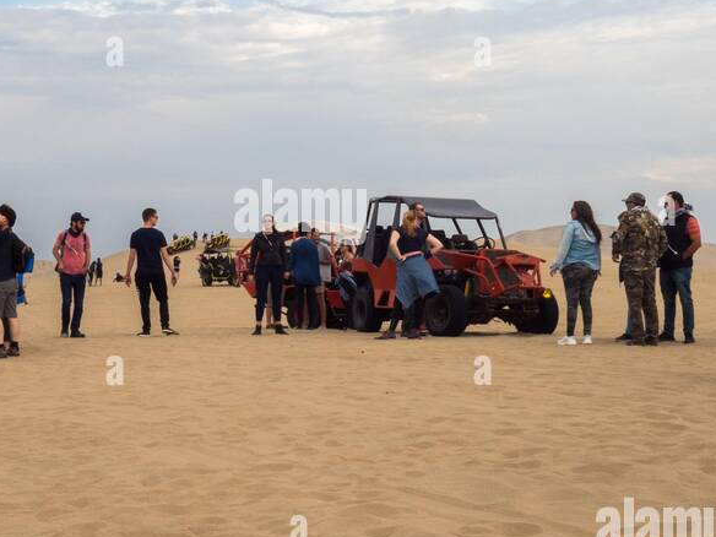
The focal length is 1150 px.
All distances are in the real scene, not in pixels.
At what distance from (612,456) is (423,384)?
13.8 ft

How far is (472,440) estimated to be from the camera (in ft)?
27.2

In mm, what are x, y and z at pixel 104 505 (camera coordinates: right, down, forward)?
(-1397, 1309, 6276)

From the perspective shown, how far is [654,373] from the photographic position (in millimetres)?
12336

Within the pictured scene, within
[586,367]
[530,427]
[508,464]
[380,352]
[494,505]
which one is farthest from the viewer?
[380,352]

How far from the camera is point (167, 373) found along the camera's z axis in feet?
42.6

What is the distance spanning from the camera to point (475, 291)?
1826 centimetres

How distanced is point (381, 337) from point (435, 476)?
10.8 meters

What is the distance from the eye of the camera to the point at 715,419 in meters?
9.03

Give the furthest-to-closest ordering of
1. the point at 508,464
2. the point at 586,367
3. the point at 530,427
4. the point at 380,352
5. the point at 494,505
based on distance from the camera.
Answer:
1. the point at 380,352
2. the point at 586,367
3. the point at 530,427
4. the point at 508,464
5. the point at 494,505

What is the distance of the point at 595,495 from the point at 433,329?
38.7 ft

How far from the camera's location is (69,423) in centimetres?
929

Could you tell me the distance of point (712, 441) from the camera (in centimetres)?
807

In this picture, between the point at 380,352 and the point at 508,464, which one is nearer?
the point at 508,464

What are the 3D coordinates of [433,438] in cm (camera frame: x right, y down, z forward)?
(55, 124, 843)

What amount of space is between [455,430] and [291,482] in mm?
2192

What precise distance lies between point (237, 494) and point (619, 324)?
1942 cm

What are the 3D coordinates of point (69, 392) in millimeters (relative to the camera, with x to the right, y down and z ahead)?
(-2873, 1239, 11306)

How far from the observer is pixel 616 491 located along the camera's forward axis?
6644 mm

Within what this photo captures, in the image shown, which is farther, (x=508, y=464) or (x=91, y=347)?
(x=91, y=347)

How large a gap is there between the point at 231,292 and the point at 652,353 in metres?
33.4

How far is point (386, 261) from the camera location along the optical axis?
1933cm

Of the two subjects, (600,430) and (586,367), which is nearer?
(600,430)
